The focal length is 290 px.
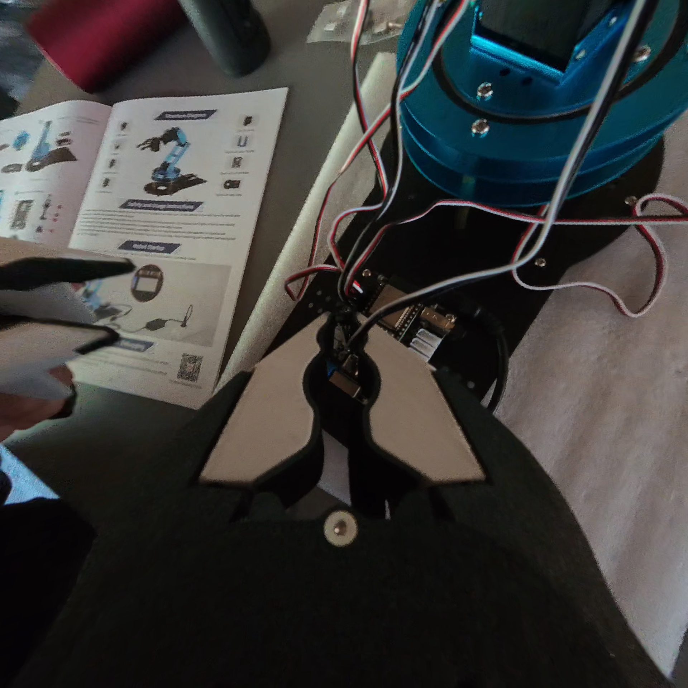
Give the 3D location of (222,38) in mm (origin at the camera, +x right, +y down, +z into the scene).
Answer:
(-103, -260, 246)

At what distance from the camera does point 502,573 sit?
0.05 m

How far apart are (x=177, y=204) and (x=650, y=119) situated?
31.1 centimetres

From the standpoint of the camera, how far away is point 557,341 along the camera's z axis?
0.16 m

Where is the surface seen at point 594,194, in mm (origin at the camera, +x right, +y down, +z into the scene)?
(142, -85, 164)

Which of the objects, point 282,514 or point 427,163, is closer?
point 282,514

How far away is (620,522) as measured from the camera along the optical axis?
14.4 centimetres

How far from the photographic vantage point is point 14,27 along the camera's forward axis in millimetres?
1902

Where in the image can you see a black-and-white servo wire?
(484,273)

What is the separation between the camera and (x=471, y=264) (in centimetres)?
17.7

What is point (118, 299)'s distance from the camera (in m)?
0.26

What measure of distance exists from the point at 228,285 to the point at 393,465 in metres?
0.21

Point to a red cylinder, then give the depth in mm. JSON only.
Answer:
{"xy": [93, 41], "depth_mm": 279}

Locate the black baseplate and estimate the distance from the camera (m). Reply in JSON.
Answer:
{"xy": [447, 242], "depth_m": 0.183}

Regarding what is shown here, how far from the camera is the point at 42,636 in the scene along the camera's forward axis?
0.683 ft

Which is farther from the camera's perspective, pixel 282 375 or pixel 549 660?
pixel 282 375

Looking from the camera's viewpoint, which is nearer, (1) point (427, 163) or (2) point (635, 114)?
(2) point (635, 114)

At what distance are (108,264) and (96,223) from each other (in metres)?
0.21

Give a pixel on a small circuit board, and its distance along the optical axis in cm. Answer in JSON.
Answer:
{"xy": [420, 320], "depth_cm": 15.6}

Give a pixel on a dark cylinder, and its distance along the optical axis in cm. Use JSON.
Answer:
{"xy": [230, 33], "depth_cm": 24.4}

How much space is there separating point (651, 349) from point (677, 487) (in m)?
0.07

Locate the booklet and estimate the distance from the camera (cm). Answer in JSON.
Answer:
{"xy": [167, 223], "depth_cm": 26.3}

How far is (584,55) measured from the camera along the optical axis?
10.5 cm
